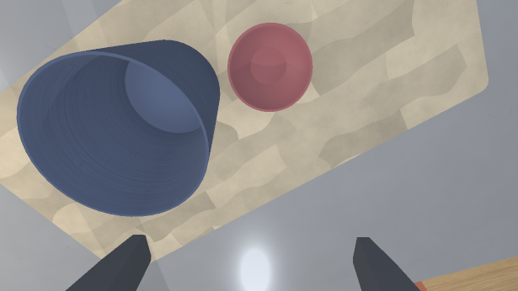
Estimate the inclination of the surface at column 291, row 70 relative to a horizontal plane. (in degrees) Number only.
39
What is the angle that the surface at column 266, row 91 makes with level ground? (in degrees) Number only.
40
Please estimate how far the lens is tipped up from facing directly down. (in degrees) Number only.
25
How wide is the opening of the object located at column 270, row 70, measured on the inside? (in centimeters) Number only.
8.7
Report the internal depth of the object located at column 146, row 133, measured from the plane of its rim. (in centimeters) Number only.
15.8
